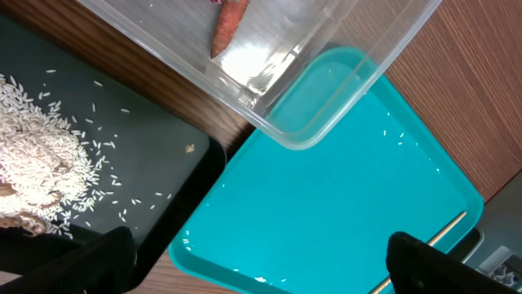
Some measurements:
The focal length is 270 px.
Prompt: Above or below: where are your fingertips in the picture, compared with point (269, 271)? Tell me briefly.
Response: The fingertips appear above point (269, 271) in the picture.

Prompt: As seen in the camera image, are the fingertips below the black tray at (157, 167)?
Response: Yes.

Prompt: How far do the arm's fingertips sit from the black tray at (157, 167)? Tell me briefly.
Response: Distance is 18.9 cm.

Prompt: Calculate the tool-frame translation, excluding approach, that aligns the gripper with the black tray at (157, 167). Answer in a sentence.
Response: It's 10.1 cm to the left and 5.7 cm down in the gripper's frame.

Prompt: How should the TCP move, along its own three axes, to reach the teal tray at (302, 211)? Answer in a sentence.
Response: The gripper should go 5.1 cm to the right, 14.5 cm down and 19.1 cm forward.

